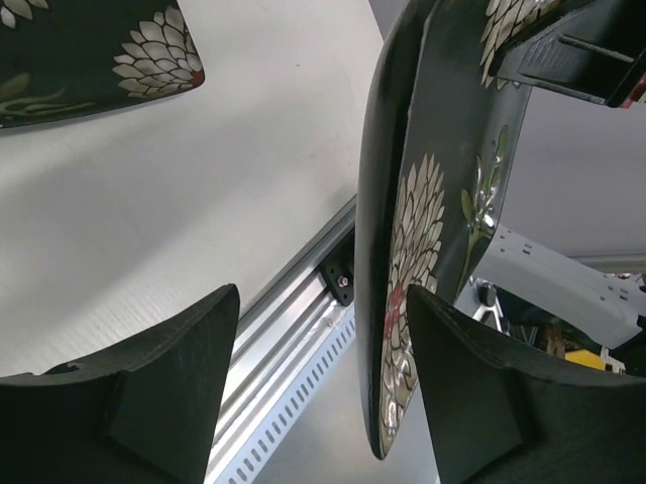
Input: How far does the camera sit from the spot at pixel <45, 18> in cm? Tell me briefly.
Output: About 27.9 cm.
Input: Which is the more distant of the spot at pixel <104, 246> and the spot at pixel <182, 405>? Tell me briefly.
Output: The spot at pixel <104, 246>.
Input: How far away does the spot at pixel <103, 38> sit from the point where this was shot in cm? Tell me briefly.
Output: Roughly 30.7 cm.
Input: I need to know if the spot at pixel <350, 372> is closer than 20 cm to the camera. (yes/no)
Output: No
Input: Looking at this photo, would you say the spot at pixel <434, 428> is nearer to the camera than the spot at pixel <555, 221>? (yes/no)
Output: Yes
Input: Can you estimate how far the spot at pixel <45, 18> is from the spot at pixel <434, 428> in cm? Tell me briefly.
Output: About 35.6 cm apart.
